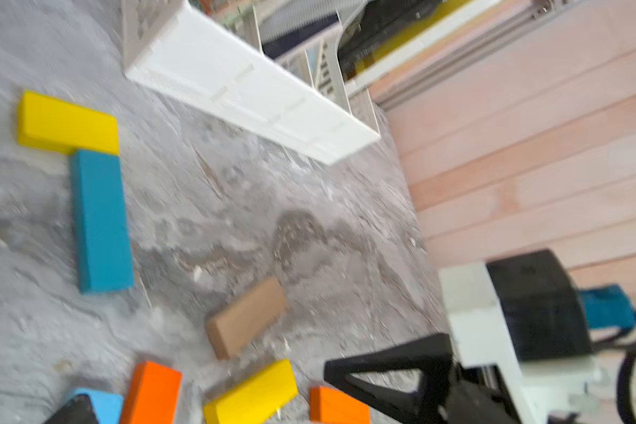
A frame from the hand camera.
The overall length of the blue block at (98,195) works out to 9cm.
